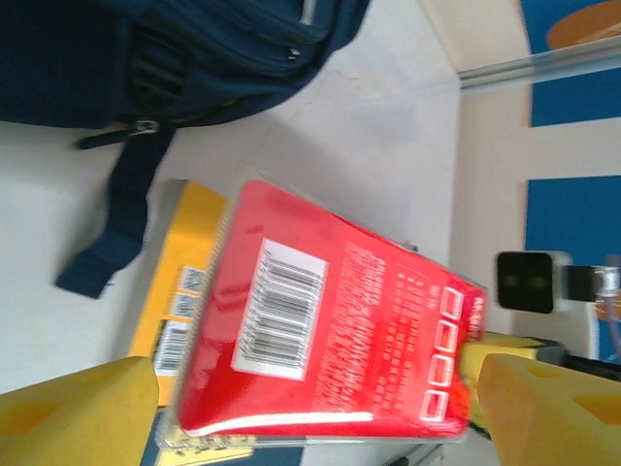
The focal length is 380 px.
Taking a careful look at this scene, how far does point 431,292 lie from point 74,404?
0.146 m

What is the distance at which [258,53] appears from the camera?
23.1cm

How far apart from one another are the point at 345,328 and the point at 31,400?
0.097 m

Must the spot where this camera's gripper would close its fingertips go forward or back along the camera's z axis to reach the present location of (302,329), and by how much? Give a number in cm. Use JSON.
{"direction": "forward", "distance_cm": 3.7}

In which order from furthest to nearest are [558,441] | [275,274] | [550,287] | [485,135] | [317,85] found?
[485,135]
[317,85]
[550,287]
[275,274]
[558,441]

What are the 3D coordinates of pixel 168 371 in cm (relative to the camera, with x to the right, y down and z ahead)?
(-9.1, 8.8, 24.1)

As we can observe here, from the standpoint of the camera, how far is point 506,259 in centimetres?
26.8

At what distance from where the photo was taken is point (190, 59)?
0.648 ft

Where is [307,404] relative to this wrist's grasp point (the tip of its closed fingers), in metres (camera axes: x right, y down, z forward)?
(-0.003, 0.023, 0.035)

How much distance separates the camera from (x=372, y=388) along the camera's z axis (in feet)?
0.490

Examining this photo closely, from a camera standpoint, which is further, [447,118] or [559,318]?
[447,118]

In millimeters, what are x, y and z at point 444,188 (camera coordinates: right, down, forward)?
(254, -83, 724)

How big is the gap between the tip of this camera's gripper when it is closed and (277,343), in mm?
34

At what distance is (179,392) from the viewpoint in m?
0.107

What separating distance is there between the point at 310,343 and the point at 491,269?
0.732 metres

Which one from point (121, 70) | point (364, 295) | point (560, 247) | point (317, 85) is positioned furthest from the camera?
point (560, 247)

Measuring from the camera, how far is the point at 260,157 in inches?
12.62

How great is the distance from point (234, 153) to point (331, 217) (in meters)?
0.176

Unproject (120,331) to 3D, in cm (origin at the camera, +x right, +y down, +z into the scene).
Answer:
(-11.2, 5.8, 22.2)

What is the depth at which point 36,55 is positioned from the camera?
14.4cm

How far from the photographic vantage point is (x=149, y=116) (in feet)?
0.664

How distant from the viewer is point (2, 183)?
0.177m

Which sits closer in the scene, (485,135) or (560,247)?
(560,247)

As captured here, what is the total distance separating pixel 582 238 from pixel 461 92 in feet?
1.301

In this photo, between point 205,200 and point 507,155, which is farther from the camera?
point 507,155

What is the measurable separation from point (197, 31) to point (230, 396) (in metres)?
0.163

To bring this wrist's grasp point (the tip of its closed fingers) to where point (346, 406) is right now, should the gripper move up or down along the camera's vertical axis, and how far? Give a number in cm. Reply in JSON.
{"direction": "down", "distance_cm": 2.9}
